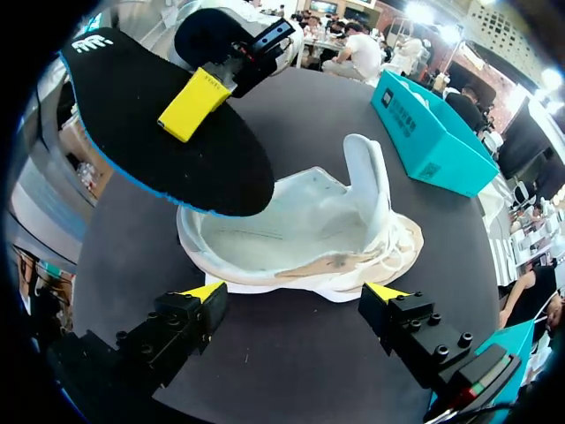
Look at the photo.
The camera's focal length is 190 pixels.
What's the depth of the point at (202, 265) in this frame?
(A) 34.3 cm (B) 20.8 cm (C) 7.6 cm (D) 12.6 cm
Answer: (D)
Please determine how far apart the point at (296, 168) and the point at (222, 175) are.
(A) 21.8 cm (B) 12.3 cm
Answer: (A)
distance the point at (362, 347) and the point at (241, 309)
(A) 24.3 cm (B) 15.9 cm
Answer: (B)
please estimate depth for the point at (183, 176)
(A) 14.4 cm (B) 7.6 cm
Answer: (B)
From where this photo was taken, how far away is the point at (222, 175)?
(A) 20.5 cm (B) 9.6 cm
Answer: (B)
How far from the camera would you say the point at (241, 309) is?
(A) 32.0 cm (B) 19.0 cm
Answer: (B)
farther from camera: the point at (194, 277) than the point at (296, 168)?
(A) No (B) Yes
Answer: (A)
